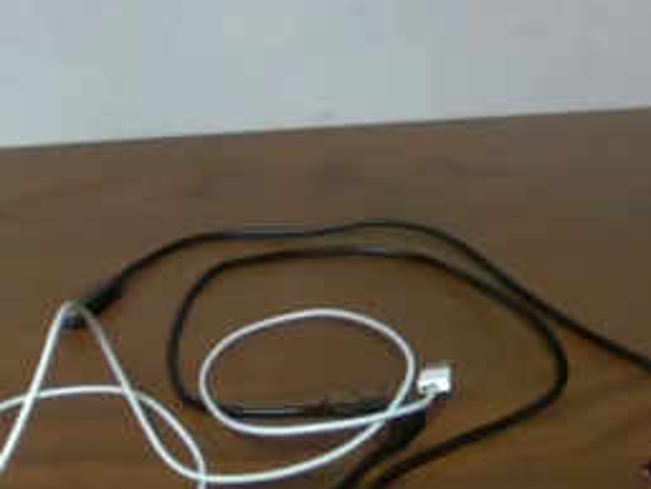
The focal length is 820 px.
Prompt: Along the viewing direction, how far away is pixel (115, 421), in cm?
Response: 34.5 cm.

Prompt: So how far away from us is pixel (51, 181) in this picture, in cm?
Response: 54.1 cm.

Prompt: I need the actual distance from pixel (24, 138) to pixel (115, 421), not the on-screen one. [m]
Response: 0.327 m.

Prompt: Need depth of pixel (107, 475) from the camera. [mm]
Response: 319 mm.

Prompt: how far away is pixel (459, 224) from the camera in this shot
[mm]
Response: 501 mm.

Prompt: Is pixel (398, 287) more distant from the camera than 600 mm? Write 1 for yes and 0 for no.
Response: 0

